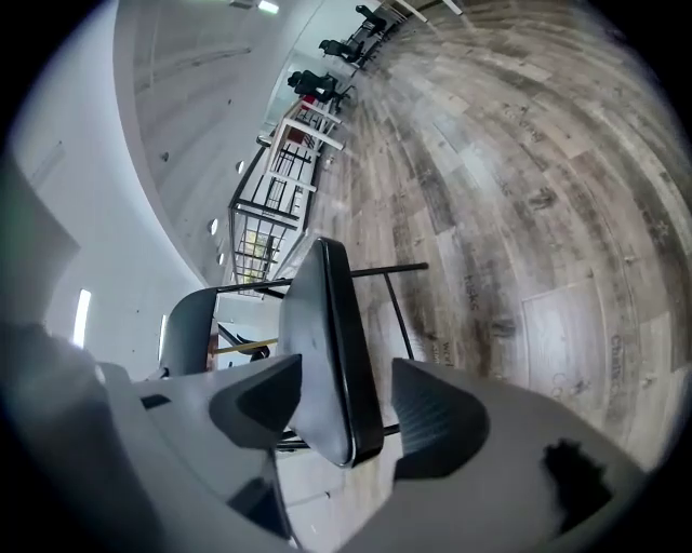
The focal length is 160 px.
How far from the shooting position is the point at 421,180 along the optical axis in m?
0.609

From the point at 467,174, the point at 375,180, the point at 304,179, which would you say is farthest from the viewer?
the point at 304,179

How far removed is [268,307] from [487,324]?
5.896 m

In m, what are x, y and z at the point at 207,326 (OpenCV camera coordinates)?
(-0.436, 0.153, 0.390)

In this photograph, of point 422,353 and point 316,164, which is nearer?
point 422,353

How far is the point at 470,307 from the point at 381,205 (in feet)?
2.130

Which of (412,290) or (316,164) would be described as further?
(316,164)

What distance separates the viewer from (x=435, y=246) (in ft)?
1.714

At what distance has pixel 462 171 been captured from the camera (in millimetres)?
451

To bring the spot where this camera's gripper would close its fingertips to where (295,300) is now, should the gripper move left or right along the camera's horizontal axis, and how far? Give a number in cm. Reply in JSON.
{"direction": "left", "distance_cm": 11.4}

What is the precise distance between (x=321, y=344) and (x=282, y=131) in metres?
2.074

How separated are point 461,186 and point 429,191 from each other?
0.132 metres

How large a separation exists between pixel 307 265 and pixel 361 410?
0.846ft

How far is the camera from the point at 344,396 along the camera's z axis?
154 millimetres

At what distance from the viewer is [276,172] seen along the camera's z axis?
177.3 centimetres

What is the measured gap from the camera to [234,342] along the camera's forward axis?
1284 millimetres

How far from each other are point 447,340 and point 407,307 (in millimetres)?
188

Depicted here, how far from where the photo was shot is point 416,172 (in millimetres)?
632

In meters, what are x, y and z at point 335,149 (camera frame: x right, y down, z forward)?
(-0.188, -1.669, 1.813)

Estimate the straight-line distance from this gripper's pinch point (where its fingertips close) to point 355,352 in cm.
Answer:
9.1

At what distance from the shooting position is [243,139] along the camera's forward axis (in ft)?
14.228

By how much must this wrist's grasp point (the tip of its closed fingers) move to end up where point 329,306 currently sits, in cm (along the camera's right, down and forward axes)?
(-2.1, -1.3, 10.8)

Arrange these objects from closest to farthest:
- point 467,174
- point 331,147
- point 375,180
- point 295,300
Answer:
point 295,300, point 467,174, point 375,180, point 331,147

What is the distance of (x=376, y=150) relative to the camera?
0.954 metres

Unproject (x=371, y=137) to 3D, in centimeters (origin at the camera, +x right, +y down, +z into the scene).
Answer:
(17.0, -111.1, 106.2)

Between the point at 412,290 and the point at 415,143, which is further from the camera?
the point at 415,143

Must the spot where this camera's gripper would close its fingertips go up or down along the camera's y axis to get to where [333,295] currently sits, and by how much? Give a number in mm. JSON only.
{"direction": "up", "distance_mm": 27}
